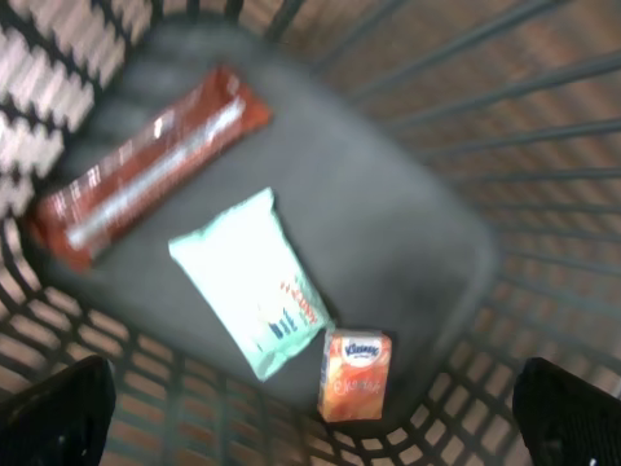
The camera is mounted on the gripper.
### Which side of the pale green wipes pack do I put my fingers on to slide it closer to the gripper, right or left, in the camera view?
Left

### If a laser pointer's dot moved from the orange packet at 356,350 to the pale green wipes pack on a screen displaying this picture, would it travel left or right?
Left

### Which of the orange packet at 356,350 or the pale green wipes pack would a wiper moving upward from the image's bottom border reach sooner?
The orange packet

